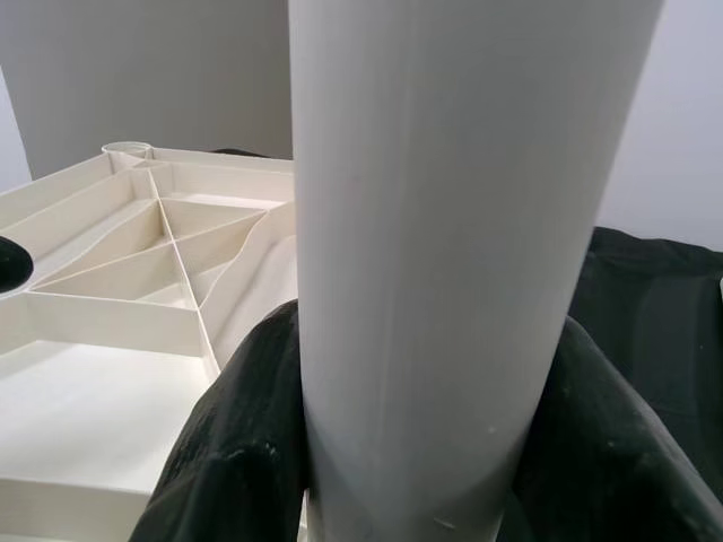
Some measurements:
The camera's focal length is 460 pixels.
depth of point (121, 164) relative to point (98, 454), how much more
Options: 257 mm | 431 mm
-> 257 mm
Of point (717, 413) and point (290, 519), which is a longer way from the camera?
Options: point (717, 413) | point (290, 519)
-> point (717, 413)
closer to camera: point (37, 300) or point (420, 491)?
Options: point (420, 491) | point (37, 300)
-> point (420, 491)
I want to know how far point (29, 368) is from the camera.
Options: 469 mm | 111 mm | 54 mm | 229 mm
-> 229 mm
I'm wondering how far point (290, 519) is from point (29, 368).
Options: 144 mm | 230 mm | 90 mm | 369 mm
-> 230 mm
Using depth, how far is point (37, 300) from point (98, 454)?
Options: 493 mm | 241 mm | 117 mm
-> 117 mm
